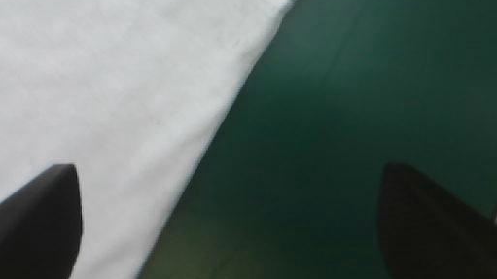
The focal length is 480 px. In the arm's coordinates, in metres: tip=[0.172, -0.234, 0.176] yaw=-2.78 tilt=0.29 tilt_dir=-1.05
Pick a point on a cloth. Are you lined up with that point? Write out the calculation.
Cloth: at (101, 10)
Spot straight below the gripper: (242, 124)
Error right in the picture: about -0.062 m
Error up in the picture: about 0.054 m
Picture right, in the arm's axes = (cos(yaw), sin(yaw)) = (cos(-2.78), sin(-2.78)) = (-0.935, -0.354)
Picture up, in the arm's axes = (-sin(yaw), cos(yaw)) = (0.354, -0.935)
Move = error right * picture right + error up * picture up = -0.062 * (-0.935, -0.354) + 0.054 * (0.354, -0.935) = (0.077, -0.029) m
Target = tip + move = (0.172, -0.234) + (0.077, -0.029) = (0.249, -0.263) m
Length of the move = sqrt(0.077^2 + (-0.029)^2) = 0.082 m
Lined up (within 0.02 m)? 0.082 >= 0.02, so no
